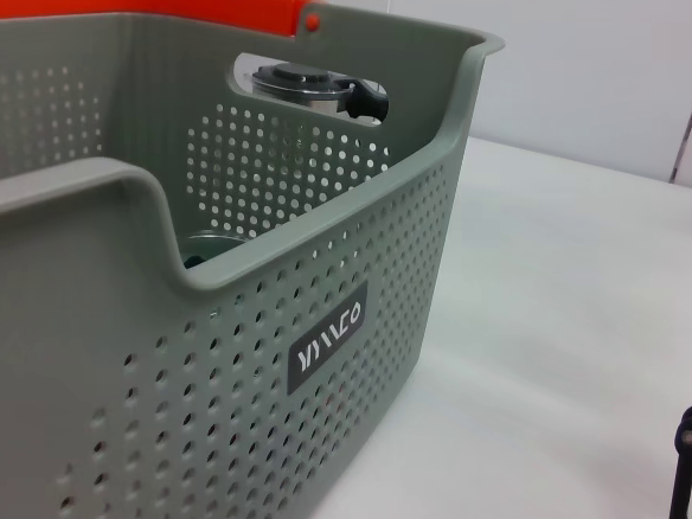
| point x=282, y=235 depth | 209 millimeters |
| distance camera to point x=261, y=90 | 581 millimeters |
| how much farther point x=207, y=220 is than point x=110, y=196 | 355 millimeters |
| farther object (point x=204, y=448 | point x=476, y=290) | point x=476, y=290 |
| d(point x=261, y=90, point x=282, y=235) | 396 millimeters |
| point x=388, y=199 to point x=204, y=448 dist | 117 millimeters |
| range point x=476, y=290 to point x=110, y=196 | 414 millimeters |
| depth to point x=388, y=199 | 277 millimeters |
